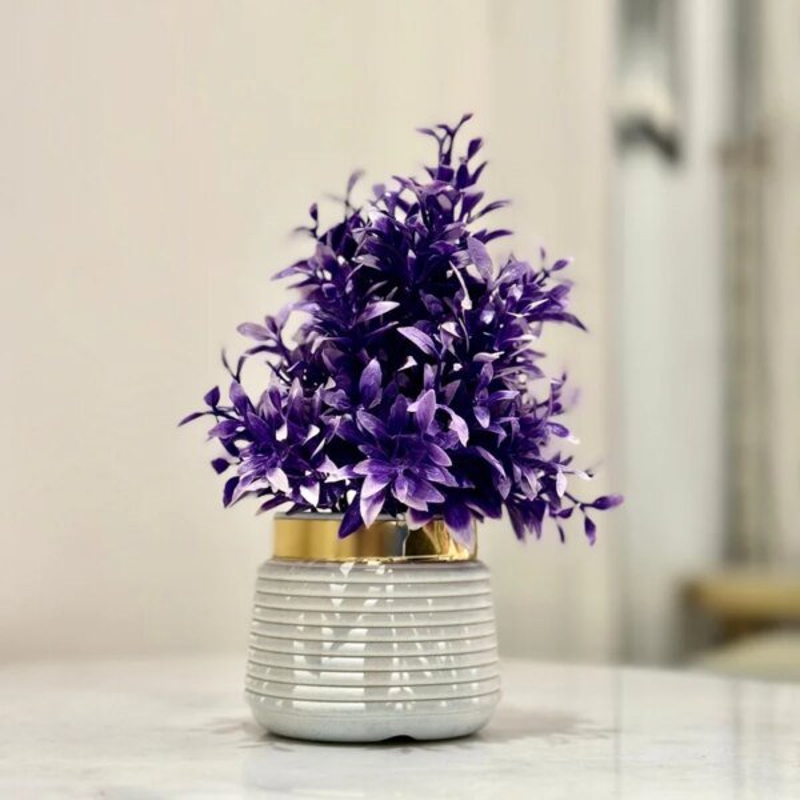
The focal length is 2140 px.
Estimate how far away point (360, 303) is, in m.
0.842
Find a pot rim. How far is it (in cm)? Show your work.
Pixel: (367, 542)
Opposite edges: (274, 536), (476, 547)
Size in pixels = sqrt((476 - 274)^2 + (547 - 536)^2) = 202 px
Actual size: about 7.9 cm
Distance from the camera = focal length * actual size / size in pixels = 2140 * 7.9 / 202 = 83.7 cm
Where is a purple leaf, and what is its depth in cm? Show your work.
Pixel: (371, 384)
Opposite edges: (368, 407), (374, 359)
Size in pixels = sqrt((374 - 368)^2 + (407 - 359)^2) = 48 px
Actual size: about 1.8 cm
Distance from the camera = focal length * actual size / size in pixels = 2140 * 1.8 / 48 = 80.2 cm
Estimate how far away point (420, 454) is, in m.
0.808
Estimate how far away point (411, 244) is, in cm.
84.2
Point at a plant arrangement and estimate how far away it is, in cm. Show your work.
Pixel: (410, 367)
Opposite edges: (346, 535), (470, 115)
Size in pixels = sqrt((470 - 346)^2 + (535 - 115)^2) = 438 px
Actual size: about 17.1 cm
Distance from the camera = focal length * actual size / size in pixels = 2140 * 17.1 / 438 = 83.5 cm
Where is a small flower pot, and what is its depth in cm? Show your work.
Pixel: (371, 634)
Opposite edges: (254, 618), (496, 652)
Size in pixels = sqrt((496 - 254)^2 + (652 - 618)^2) = 244 px
Actual size: about 9.5 cm
Distance from the camera = focal length * actual size / size in pixels = 2140 * 9.5 / 244 = 83.3 cm
